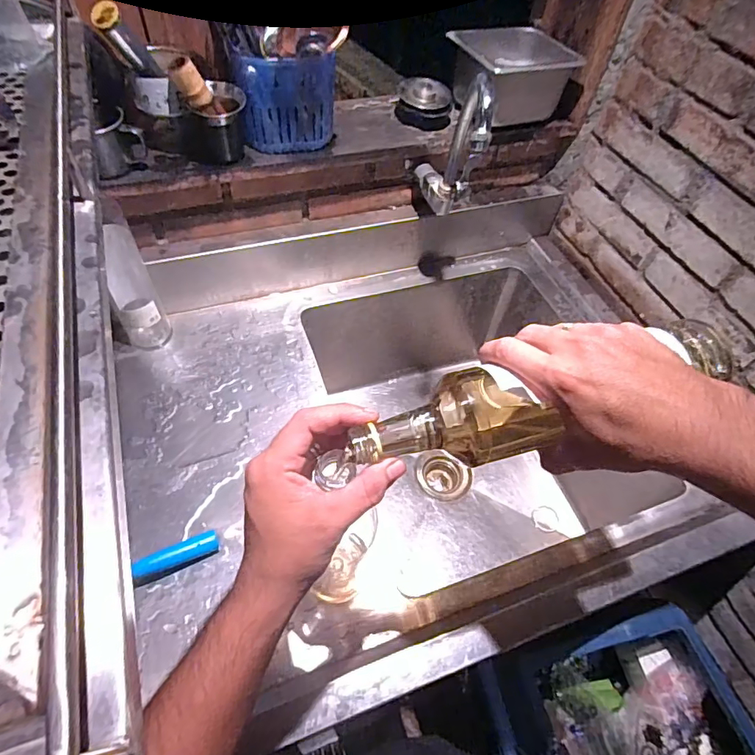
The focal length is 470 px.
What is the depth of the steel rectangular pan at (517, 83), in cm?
76.0
